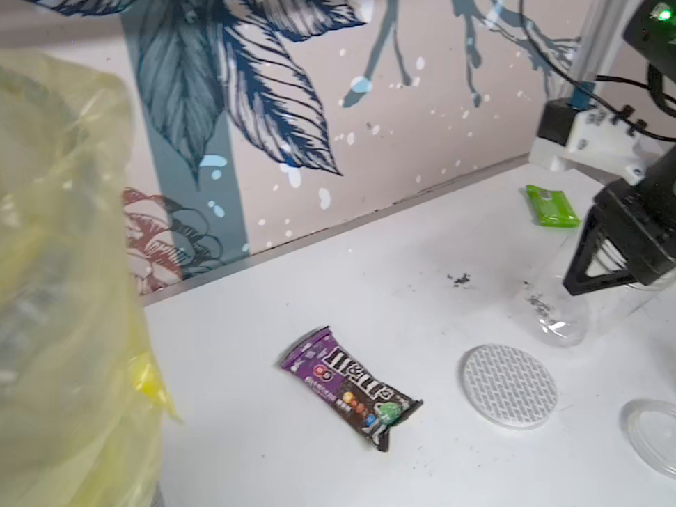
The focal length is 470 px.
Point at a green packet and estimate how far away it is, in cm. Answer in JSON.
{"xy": [553, 207], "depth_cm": 63.3}
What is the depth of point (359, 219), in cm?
64.8
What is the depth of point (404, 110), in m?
0.61
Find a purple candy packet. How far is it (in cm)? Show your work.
Location: (367, 402)
Endpoints: (295, 342), (397, 423)
Size in the image = sqrt((397 - 295)**2 + (423 - 342)**2) = 130 px
Real size ~ 12.1 cm
Distance = focal length * real size / size in the image = 470 * 12.1 / 130 = 43.7 cm
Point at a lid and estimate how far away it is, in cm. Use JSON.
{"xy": [673, 443], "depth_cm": 40.6}
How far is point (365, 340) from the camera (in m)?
0.48
